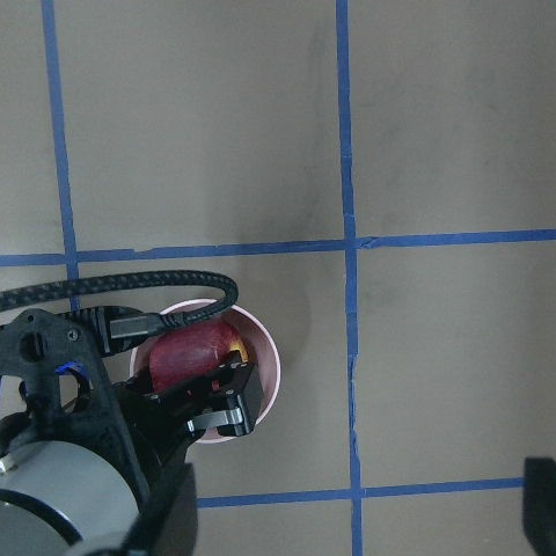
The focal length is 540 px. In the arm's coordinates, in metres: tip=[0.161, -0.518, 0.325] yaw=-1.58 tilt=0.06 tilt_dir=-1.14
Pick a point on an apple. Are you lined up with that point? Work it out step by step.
Apple: at (189, 352)
Where the gripper would land: (313, 316)
Offset right in the picture ≈ -0.096 m
Offset up in the picture ≈ -0.014 m
Picture right, in the arm's axes = (cos(yaw), sin(yaw)) = (cos(-1.58), sin(-1.58)) = (-0.009, -1.000)
Picture up, in the arm's axes = (-sin(yaw), cos(yaw)) = (1.000, -0.009)
Move = offset right × picture right + offset up × picture up = -0.096 × (-0.009, -1.000) + (-0.014) × (1.000, -0.009) = (-0.013, 0.096) m
Goal = tip + move = (0.161, -0.518) + (-0.013, 0.096) = (0.148, -0.422) m
Distance to move = √((-0.013)² + 0.096²) = 0.097 m
Lined up (within 0.02 m)? 0.097 ≥ 0.02, so no
